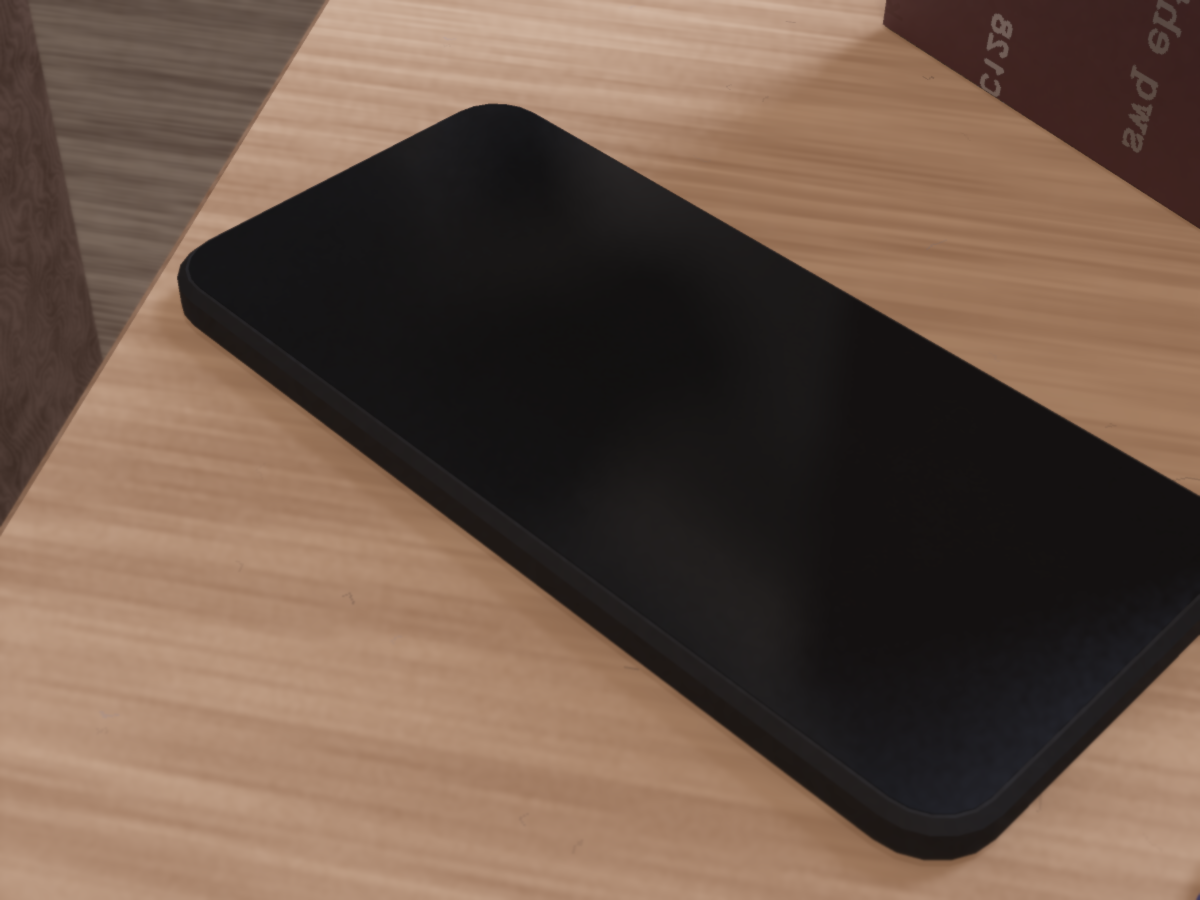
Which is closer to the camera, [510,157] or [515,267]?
[515,267]

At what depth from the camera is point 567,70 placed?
0.352 meters

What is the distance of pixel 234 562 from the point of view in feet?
0.843

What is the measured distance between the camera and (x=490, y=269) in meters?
0.293

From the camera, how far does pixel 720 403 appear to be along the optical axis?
0.890 ft

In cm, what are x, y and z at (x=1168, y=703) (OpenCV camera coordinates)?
(7.4, 3.3, 24.3)

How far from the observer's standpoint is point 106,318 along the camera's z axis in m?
1.388

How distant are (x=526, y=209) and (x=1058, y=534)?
0.104m

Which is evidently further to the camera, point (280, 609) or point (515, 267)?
point (515, 267)

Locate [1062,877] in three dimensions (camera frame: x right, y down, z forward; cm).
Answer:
(5.6, 5.1, 22.3)

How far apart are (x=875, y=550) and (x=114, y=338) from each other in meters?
1.193

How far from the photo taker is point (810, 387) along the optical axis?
0.900 ft

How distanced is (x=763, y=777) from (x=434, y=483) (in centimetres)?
6.3

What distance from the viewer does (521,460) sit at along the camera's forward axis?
10.29 inches

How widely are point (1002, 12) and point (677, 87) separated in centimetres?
6.1

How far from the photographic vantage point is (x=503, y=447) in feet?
0.864

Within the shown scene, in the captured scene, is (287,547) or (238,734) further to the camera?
(287,547)
